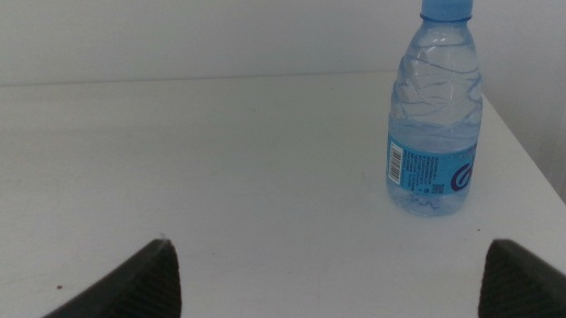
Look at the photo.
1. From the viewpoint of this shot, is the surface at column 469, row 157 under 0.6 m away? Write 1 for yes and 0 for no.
1
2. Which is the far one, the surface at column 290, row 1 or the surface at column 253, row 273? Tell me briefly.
Probably the surface at column 290, row 1.
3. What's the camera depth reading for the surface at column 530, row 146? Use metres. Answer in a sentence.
The depth is 0.692 m.
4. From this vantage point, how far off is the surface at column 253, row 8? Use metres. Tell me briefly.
About 0.584 m.
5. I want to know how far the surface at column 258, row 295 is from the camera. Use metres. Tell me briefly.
About 0.331 m.
